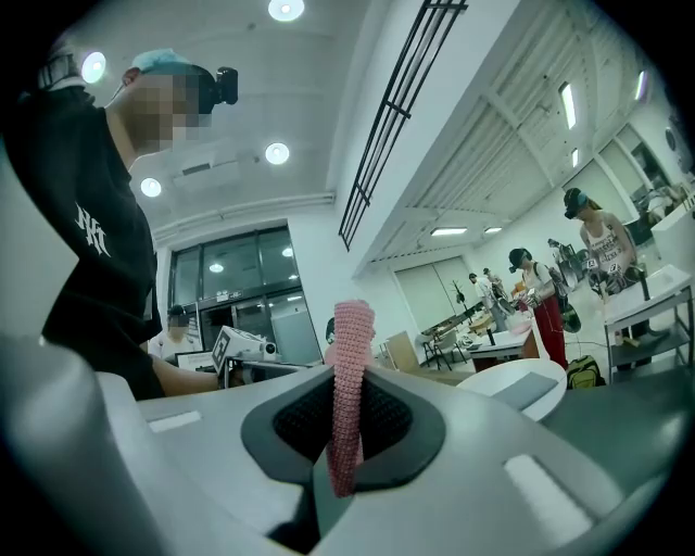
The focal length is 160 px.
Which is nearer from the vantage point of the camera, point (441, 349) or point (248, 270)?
point (441, 349)

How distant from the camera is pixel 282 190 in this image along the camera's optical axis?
4175mm

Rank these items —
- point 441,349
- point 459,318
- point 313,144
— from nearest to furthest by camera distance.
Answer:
point 441,349, point 313,144, point 459,318

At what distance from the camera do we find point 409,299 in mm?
4545

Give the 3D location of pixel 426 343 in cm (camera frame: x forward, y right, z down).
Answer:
(362.8, 193.4, 147.9)

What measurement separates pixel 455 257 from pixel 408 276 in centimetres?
260.0

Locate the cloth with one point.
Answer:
[348, 380]

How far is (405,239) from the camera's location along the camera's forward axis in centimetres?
377.2

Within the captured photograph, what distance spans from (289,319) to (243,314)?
1.14m

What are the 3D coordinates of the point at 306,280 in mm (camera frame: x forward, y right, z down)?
(3959, -971, -48)

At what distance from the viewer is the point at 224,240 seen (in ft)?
13.55

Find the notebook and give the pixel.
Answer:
(534, 388)

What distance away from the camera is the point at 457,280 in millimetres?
5315

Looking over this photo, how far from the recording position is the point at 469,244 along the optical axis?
5.85 meters

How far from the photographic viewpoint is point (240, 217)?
398.4cm

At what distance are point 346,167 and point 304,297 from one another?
331.4cm

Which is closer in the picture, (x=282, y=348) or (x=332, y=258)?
(x=282, y=348)

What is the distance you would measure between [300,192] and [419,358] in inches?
223.70

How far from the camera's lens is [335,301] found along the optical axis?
3.93 metres
